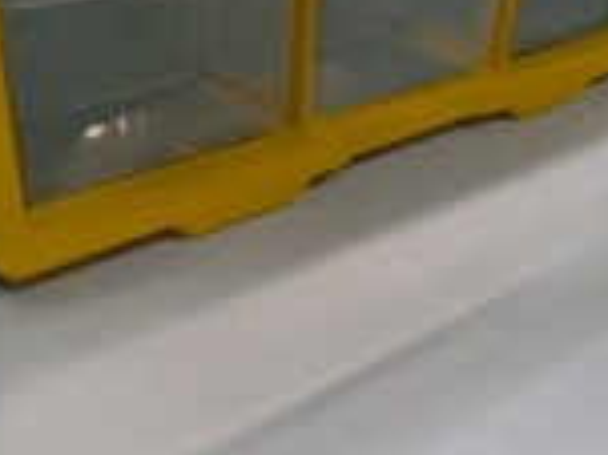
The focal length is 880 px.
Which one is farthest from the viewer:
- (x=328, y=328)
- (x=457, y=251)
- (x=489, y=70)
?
(x=489, y=70)

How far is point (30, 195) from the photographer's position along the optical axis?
28.1 cm

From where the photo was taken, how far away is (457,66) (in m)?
0.406

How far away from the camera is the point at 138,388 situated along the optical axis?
0.807 feet

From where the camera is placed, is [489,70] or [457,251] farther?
[489,70]

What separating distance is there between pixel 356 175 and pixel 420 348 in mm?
118

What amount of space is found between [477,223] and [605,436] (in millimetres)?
118

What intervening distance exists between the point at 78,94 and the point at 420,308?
0.427 ft

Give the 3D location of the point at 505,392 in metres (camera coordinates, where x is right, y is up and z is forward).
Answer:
(0.059, -0.048, 0.254)

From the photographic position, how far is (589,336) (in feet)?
0.918

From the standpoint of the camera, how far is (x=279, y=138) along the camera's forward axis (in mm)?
340

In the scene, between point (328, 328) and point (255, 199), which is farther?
point (255, 199)

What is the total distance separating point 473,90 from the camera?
40.2cm

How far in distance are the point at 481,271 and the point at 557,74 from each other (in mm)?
165

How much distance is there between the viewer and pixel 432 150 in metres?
0.396

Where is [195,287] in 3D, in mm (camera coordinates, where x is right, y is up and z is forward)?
(-37, -21, 292)

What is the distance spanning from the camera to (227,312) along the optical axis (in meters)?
0.281

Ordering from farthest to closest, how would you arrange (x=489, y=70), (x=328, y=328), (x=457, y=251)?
(x=489, y=70)
(x=457, y=251)
(x=328, y=328)

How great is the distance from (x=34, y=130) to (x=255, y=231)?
89 mm

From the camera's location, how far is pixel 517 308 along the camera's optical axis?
0.291 meters

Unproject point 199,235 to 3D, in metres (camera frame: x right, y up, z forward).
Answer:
(-0.038, -0.003, 0.320)

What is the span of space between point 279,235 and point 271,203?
0.057 feet
